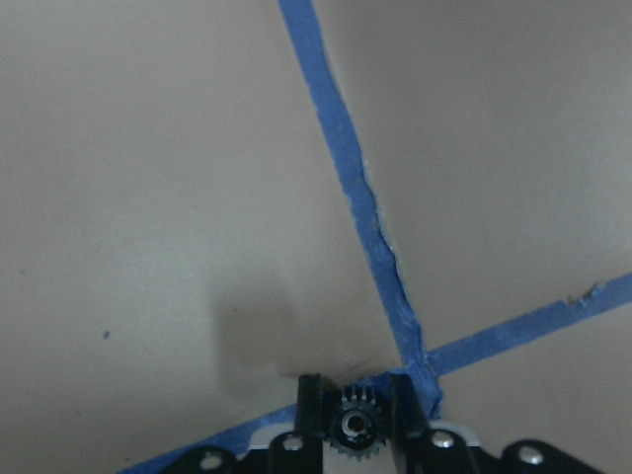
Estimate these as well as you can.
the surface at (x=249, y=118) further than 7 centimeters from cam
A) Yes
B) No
A)
